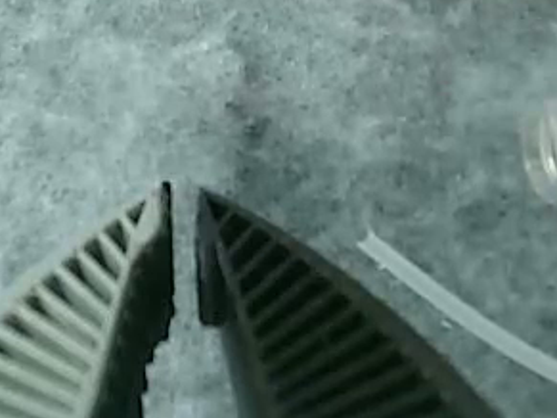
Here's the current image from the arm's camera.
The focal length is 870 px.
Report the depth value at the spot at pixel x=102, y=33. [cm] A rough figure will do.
Roughly 17 cm.

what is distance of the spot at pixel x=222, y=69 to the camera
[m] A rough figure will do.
I'd say 0.17 m.

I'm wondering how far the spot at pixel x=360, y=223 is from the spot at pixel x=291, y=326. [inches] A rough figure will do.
It comes to 3 in.

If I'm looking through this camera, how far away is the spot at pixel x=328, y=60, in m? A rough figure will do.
0.17 m from the camera.

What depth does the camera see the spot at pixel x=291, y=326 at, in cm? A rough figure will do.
11 cm.

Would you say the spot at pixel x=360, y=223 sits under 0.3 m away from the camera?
Yes.

